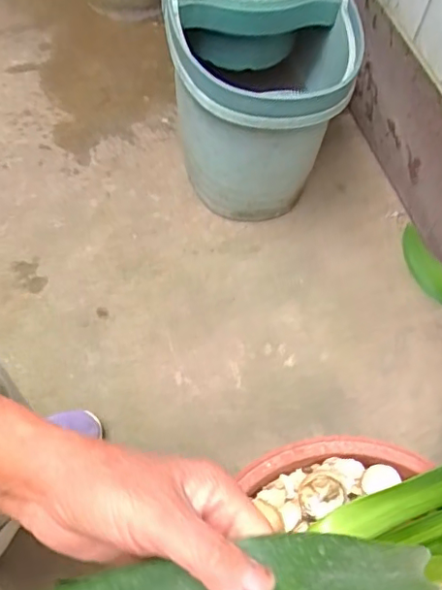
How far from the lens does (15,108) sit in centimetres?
113.8

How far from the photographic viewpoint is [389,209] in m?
1.079

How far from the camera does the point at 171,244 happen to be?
3.266 feet

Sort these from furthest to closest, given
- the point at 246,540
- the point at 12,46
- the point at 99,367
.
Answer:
the point at 12,46, the point at 99,367, the point at 246,540

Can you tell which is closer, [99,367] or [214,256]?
[99,367]

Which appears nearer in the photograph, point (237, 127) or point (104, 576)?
point (104, 576)

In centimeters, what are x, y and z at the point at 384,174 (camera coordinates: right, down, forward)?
(30.3, -22.1, 113.5)

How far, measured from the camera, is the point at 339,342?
91.9cm

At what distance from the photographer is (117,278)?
0.939 meters

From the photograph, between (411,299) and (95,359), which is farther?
(411,299)

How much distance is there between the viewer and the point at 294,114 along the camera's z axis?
33.06 inches

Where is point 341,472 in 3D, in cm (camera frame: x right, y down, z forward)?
(12.4, 18.3, 58.7)

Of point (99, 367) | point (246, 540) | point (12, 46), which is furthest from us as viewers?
point (12, 46)

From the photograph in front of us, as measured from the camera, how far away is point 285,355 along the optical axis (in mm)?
880

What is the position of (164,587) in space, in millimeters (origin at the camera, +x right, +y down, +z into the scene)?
(-25, 132, 245)

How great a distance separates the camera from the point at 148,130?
45.91 inches

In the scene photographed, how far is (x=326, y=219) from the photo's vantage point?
1.070 metres

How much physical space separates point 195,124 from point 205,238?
7.24 inches

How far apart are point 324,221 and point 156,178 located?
1.043 feet

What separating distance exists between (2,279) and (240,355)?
0.407 m

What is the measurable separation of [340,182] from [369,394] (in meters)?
0.439

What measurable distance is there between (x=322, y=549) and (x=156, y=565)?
7.6 centimetres

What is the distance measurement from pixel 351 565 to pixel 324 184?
3.032ft
